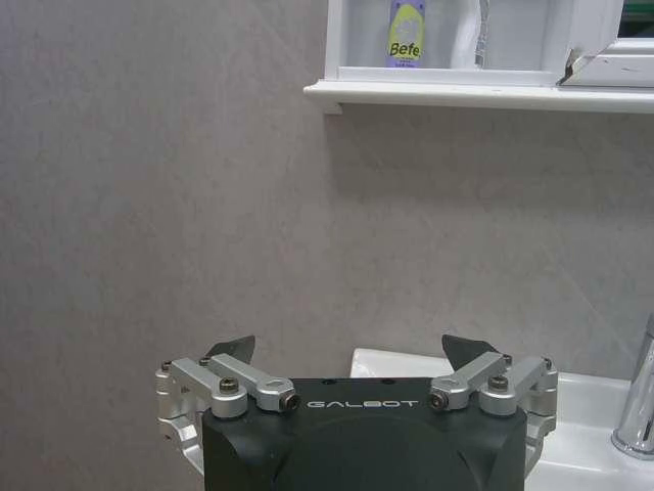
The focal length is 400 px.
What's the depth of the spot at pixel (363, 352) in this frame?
It's roughly 633 millimetres from the lens.
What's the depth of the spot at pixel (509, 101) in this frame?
It's roughly 454 millimetres from the lens.
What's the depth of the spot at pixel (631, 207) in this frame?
It's roughly 548 millimetres from the lens.
